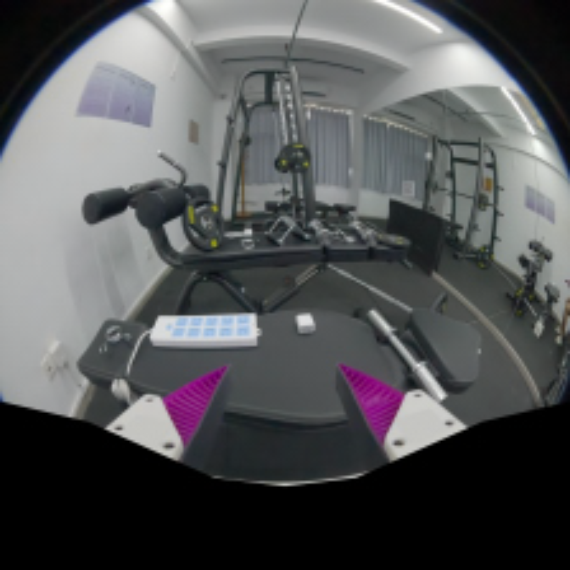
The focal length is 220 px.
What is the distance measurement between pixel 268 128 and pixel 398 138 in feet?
9.803

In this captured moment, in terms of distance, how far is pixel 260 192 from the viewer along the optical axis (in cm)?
426.9

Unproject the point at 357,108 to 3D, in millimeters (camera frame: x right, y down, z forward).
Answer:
(1489, -3626, 3293)

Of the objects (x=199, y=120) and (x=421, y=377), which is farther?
(x=199, y=120)

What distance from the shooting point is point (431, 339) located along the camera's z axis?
1.824 feet

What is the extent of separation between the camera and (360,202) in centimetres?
454.7

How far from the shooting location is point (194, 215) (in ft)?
2.869

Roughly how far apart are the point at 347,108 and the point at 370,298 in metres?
4.164

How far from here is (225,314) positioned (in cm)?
155.7

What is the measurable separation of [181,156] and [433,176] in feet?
15.212

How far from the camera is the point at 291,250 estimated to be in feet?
3.208

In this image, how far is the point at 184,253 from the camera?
0.991m

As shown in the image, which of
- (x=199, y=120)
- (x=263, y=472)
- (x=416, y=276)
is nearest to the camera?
(x=263, y=472)

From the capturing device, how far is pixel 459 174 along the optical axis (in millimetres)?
3371

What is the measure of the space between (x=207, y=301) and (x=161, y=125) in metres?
1.723

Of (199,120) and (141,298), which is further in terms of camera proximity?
(199,120)

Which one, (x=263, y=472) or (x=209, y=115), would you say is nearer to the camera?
(x=263, y=472)

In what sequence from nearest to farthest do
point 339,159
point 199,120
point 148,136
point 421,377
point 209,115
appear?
point 421,377, point 148,136, point 199,120, point 209,115, point 339,159

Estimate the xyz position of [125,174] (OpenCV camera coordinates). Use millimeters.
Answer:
(-1126, -776, 1110)

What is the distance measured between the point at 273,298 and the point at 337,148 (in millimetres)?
4183

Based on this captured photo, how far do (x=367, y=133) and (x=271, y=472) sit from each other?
214.52 inches

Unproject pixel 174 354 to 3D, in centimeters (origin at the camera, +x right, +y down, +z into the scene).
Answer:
(-28.6, 18.3, 50.3)

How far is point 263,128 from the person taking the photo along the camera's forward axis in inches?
143.07
